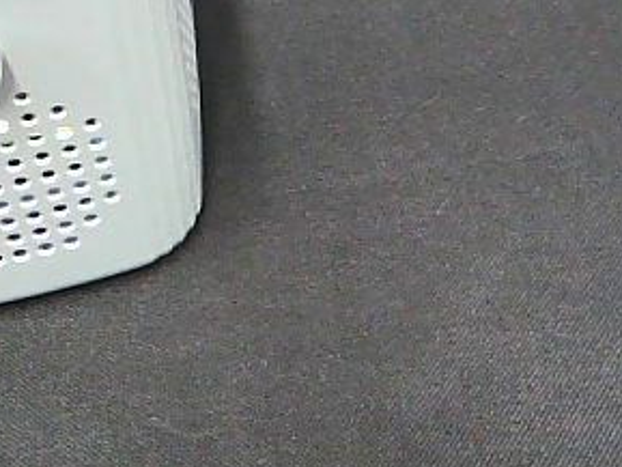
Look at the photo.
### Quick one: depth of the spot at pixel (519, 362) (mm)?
Roughly 408 mm.

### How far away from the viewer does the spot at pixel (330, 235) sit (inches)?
Roughly 17.7 in.

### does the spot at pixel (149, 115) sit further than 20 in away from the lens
Nope.

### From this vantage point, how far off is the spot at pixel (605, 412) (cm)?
Roughly 39.4 cm.

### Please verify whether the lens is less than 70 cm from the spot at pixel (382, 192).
Yep.

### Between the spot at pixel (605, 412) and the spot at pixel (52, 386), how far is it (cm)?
Roughly 20.7 cm.

